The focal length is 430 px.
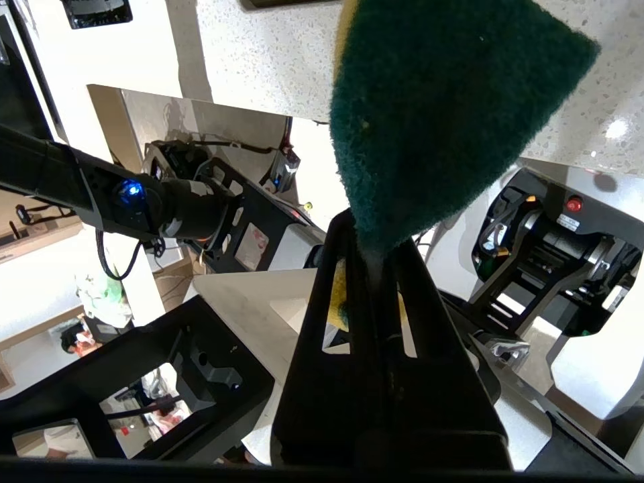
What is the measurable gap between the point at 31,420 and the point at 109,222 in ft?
0.979

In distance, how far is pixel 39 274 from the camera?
2.928 m

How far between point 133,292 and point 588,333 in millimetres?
1335

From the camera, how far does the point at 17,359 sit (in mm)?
4015

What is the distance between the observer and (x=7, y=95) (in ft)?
3.645

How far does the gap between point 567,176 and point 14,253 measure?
3.192 metres

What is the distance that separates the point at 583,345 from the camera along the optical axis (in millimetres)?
947

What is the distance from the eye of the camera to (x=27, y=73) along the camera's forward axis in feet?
3.611

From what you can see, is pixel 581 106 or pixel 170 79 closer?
pixel 581 106

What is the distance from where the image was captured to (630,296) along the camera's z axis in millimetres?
835

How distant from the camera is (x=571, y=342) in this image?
0.965m

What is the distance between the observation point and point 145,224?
21.45 inches

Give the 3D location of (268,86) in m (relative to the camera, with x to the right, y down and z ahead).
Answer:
(-0.055, -0.160, 0.444)

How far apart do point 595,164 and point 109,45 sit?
764mm

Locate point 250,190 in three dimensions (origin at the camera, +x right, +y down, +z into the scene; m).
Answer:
(-0.102, -0.073, 0.618)

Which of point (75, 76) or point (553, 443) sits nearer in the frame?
point (553, 443)

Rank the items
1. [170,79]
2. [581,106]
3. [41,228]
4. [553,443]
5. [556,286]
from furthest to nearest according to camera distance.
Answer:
[41,228], [556,286], [170,79], [553,443], [581,106]

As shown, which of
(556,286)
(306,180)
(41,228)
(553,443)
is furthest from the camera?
(41,228)

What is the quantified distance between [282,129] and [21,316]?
2.266 metres

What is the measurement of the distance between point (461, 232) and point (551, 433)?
770 mm

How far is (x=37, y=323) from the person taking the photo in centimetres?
288.4

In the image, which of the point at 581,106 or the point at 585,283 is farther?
the point at 585,283

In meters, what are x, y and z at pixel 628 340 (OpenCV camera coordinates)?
(0.627, 0.202, 0.868)
